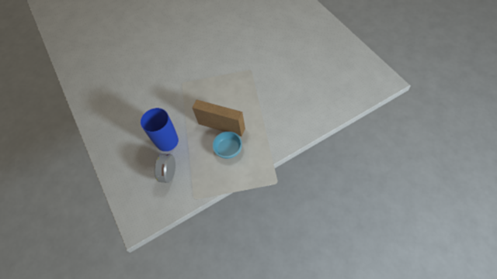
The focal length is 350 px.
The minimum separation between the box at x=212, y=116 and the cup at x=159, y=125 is 2.9 inches.
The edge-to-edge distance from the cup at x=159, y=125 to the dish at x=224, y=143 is 4.6 inches.
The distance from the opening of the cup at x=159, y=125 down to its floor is 5.0 inches.
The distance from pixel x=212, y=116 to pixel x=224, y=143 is 3.7 inches.
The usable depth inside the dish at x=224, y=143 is 0.9 inches.
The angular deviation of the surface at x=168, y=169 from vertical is 2°.
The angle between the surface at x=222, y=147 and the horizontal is 1°.
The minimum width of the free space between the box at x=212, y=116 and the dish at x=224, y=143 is 0.3 inches.
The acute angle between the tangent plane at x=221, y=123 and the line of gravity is 0°.
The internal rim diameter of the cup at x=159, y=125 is 3.2 inches.
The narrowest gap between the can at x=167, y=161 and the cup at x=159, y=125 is 1.2 inches.
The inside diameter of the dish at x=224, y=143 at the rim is 3.2 inches.
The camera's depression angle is 60°.
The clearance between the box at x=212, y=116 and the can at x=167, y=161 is 5.7 inches.
